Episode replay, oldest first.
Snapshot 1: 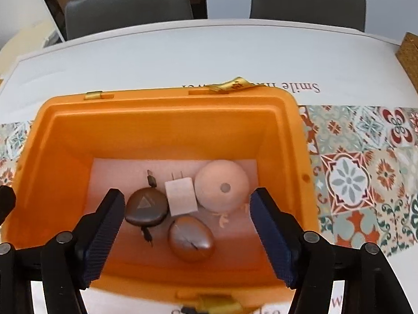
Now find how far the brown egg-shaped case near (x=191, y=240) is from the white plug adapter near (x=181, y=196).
around 5.9 cm
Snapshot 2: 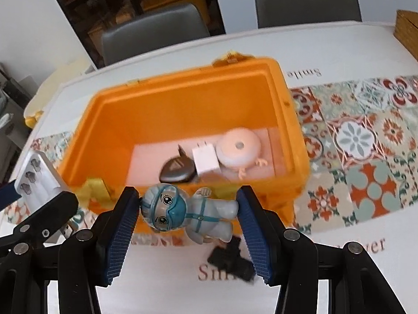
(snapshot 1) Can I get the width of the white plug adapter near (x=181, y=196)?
around 3.6 cm
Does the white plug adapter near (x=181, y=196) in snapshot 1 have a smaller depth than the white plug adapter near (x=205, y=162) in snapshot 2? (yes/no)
yes
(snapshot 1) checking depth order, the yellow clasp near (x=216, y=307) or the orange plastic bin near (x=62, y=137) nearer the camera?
the yellow clasp
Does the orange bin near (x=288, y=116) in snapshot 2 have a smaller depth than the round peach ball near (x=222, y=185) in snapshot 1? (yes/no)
yes
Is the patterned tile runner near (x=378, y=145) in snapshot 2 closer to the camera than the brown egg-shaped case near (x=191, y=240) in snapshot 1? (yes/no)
no
